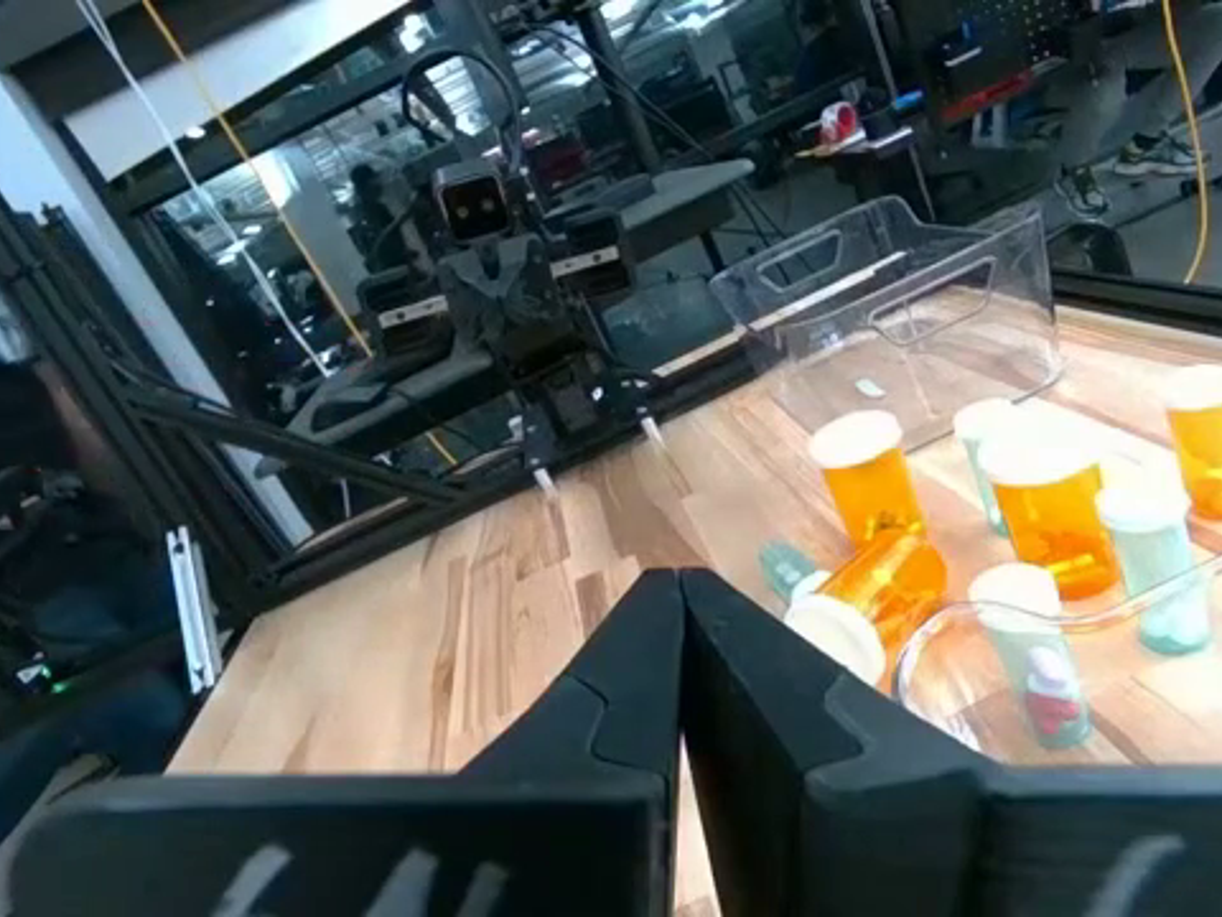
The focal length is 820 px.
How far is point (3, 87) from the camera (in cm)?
322.5
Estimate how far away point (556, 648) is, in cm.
48.7
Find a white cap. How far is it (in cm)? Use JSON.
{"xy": [854, 436], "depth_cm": 40.3}
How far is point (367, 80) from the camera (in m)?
3.506
